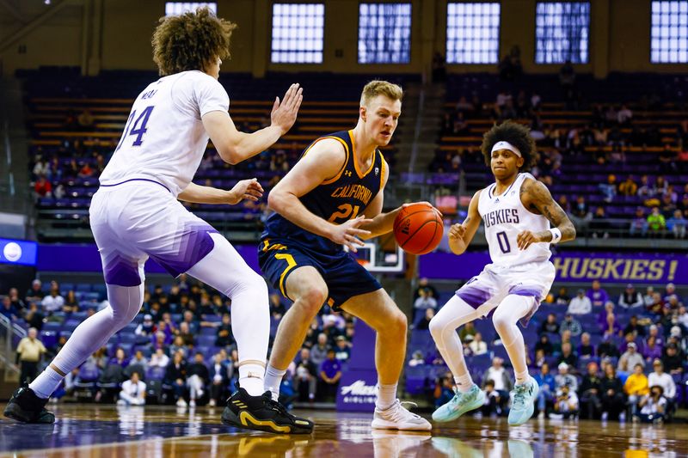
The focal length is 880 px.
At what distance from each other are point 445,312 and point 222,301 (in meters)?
10.9

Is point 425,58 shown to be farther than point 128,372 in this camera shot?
Yes

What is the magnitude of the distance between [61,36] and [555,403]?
65.0 feet

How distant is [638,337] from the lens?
1470 cm

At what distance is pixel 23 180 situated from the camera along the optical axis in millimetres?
19000

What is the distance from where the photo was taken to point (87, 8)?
26719 mm

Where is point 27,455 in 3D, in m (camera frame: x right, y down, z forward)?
(-1.17, 0.84, 3.24)

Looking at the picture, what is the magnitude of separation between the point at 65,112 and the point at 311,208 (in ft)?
70.5

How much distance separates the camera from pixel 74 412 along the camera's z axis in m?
7.50

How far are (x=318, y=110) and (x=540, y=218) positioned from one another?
739 inches

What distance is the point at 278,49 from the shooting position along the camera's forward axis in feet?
87.7

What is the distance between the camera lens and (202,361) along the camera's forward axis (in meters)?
13.8

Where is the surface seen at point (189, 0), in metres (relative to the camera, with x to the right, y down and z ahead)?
(-4.76, -7.06, 27.14)

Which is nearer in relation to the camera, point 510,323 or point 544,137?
point 510,323

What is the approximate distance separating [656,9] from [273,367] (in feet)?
77.7

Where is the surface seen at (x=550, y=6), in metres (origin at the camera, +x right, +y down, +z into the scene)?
(6.06, -6.53, 25.77)

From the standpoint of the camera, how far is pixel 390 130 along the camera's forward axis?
525cm

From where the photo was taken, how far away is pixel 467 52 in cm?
2603

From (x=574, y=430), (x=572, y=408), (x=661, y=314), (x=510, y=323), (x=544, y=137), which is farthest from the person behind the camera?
(x=544, y=137)

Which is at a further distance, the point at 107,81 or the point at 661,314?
the point at 107,81

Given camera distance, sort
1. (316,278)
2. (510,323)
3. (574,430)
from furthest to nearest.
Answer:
(574,430) → (510,323) → (316,278)

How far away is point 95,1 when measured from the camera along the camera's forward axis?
1054 inches

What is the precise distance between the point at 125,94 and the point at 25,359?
13.6 meters
